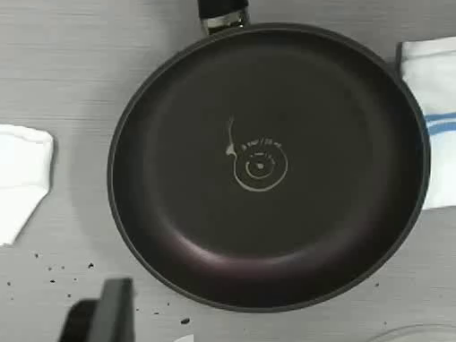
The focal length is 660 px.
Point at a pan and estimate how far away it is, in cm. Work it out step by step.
Pixel: (268, 164)
Edges: (141, 85), (428, 169)
Size in the image = sqrt((428 - 141)^2 + (169 - 85)^2) = 299 px
True size: about 28.0 cm
Depth = focal length * true size / size in the image = 660 * 28.0 / 299 = 61.8 cm
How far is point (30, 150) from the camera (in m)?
0.694
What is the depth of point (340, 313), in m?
0.780
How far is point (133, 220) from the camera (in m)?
0.677
